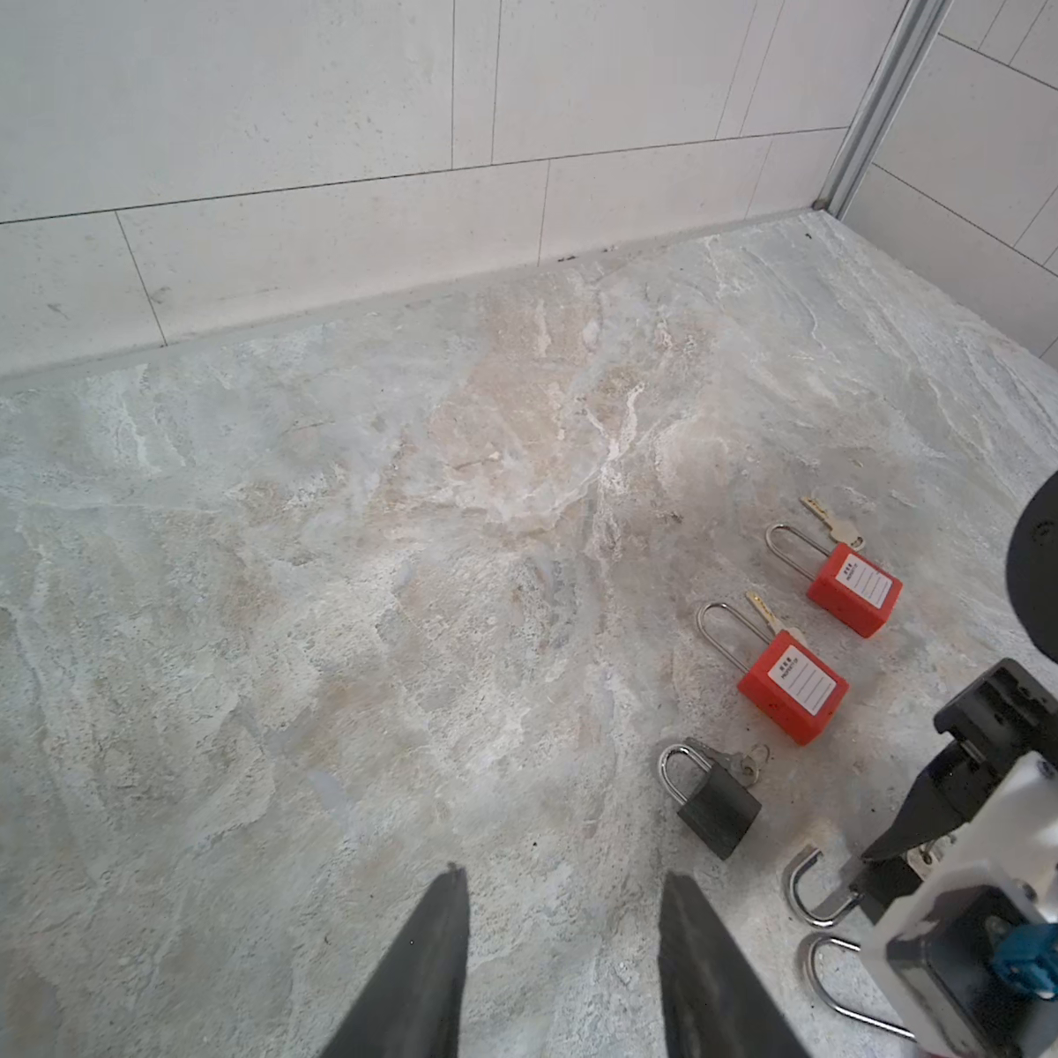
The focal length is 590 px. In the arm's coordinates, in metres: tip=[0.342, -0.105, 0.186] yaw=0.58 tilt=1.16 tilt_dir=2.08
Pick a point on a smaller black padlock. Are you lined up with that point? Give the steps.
Smaller black padlock: at (718, 809)
Going straight down, the gripper lands at: (486, 1011)
Error right in the picture ≈ 0.104 m
Error up in the picture ≈ 0.072 m
Picture right, in the arm's axes = (cos(yaw), sin(yaw)) = (cos(0.58), sin(0.58)) = (0.836, 0.548)
Picture up, in the arm's axes = (-sin(yaw), cos(yaw)) = (-0.548, 0.836)
Move = error right · picture right + error up · picture up = 0.104 · (0.836, 0.548) + 0.072 · (-0.548, 0.836) = (0.047, 0.117) m
Goal = tip + move = (0.342, -0.105) + (0.047, 0.117) = (0.389, 0.012) m
Distance to move = √(0.047² + 0.117²) = 0.126 m
Lined up (within 0.02 m)? 0.126 ≥ 0.02, so no
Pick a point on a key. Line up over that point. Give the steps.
Key: at (842, 531)
Going straight down, the gripper lands at: (486, 1011)
Error right in the picture ≈ 0.234 m
Error up in the picture ≈ 0.258 m
Picture right, in the arm's axes = (cos(yaw), sin(yaw)) = (cos(0.58), sin(0.58)) = (0.836, 0.548)
Picture up, in the arm's axes = (-sin(yaw), cos(yaw)) = (-0.548, 0.836)
Move = error right · picture right + error up · picture up = 0.234 · (0.836, 0.548) + 0.258 · (-0.548, 0.836) = (0.054, 0.344) m
Goal = tip + move = (0.342, -0.105) + (0.054, 0.344) = (0.396, 0.239) m
Distance to move = √(0.054² + 0.344²) = 0.348 m
Lined up before the move (within 0.02 m)? 0.348 ≥ 0.02, so no
